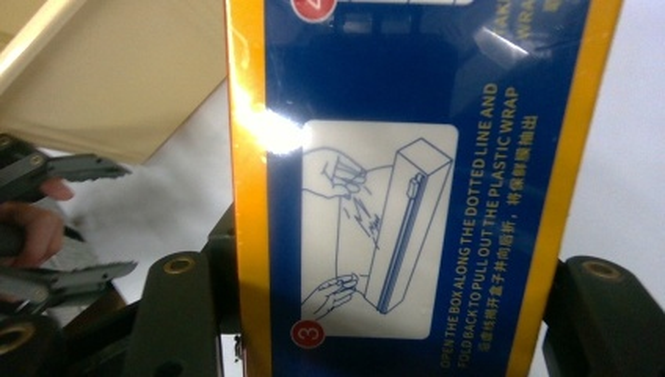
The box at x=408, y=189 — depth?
6.5 centimeters.

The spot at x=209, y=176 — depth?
32.4 centimeters.

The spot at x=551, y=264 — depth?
6.9 centimeters.

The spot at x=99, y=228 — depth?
34.8 centimeters.

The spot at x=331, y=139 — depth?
6.3 centimeters.

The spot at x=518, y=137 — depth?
6.2 centimeters.

